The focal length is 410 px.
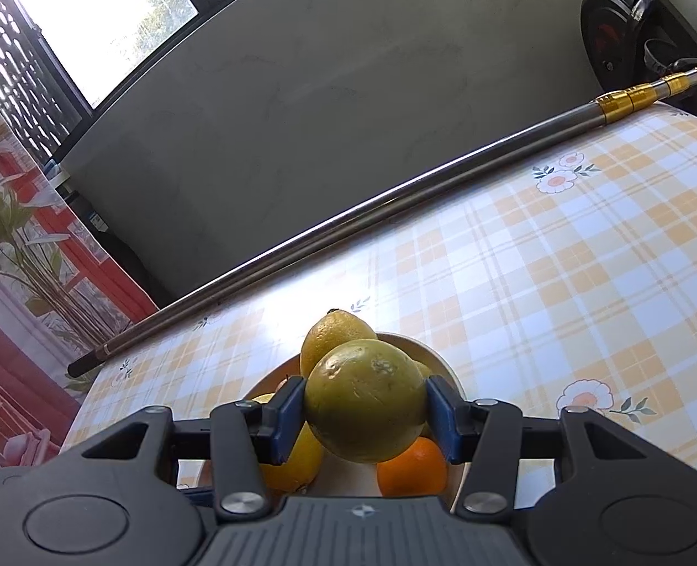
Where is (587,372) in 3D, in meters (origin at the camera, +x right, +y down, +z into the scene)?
(0.131, 0.050, 0.196)

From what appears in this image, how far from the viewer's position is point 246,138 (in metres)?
1.41

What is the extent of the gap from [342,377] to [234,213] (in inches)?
61.87

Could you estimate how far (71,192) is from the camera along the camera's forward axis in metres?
1.50

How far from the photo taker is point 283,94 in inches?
51.28

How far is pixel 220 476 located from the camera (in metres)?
0.07

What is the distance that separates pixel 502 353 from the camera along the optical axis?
241 mm

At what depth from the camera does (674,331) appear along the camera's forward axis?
175 mm

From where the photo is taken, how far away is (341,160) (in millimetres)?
1441

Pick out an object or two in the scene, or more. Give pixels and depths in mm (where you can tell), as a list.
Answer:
- long metal pole (421,183): 432 mm
- plate (447,369)
- lemon (336,341)
- exercise bike (620,12): 707 mm
- bright window (89,1)
- yellow-and-white checked cloth (614,305): 214 mm

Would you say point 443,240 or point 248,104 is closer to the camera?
point 443,240

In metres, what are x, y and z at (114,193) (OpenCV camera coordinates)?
(-1.017, -0.387, 1.555)

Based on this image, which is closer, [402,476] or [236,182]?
[402,476]

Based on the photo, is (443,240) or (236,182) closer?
(443,240)

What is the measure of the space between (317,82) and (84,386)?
1.17 metres

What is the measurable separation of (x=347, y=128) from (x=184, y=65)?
0.64 meters

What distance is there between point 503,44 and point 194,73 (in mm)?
1066

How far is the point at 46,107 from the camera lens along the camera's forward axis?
4.848 ft
